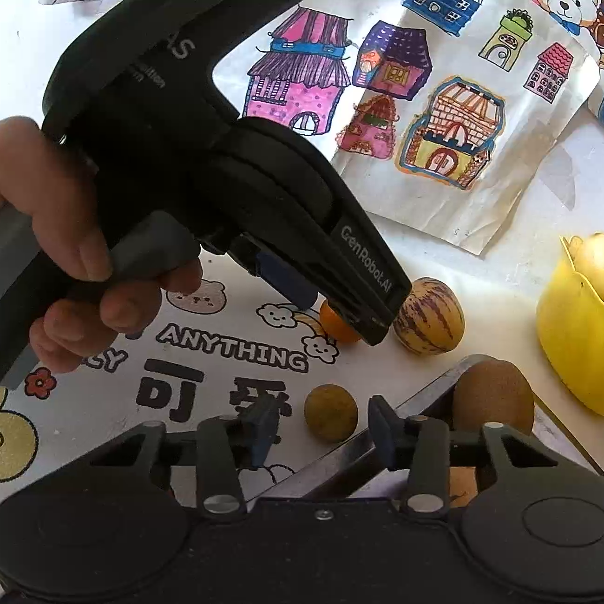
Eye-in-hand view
**Put a dot at the midpoint of the brown-green round fruit located at <331, 411> and the yellow fruit located at <430, 324>: is the yellow fruit located at <430, 324> to the dot's right or left?
[a] left
[b] right**
b

**From the viewpoint of someone facing the lens, which side is the brown-green round fruit located at <331, 411> on when compared to the yellow fruit located at <430, 324>, left or right?
[a] left
[b] right**
b

**Someone directly in front of the camera, looking back at it, wants to face the yellow bowl located at <594, 351>. Should they turn left or right?
[a] left
[b] right**
a

